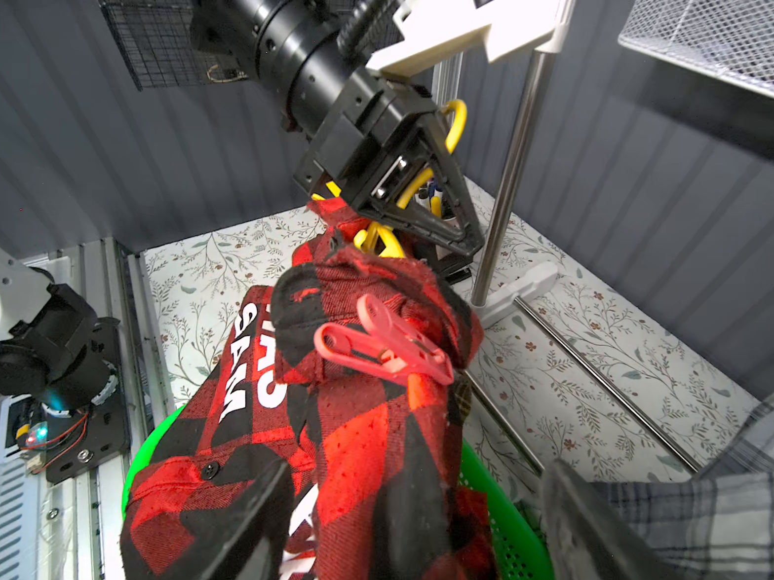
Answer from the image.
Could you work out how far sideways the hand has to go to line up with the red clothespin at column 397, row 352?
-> Left 1.1 centimetres.
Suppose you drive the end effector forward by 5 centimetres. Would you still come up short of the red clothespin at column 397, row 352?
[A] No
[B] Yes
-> A
